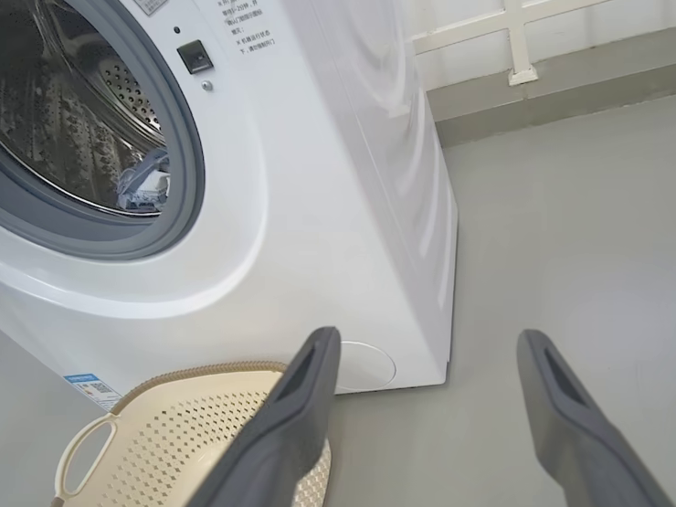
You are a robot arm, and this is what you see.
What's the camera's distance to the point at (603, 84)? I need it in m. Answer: Around 0.846 m.
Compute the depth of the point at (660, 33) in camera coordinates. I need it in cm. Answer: Around 90.8 cm.
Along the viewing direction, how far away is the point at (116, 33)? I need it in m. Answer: The depth is 0.371 m.
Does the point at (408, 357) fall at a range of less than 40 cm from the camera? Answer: Nope
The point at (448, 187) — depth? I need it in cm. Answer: The depth is 73.5 cm.
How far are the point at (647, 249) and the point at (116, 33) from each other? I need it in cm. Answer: That's roughly 65.3 cm.
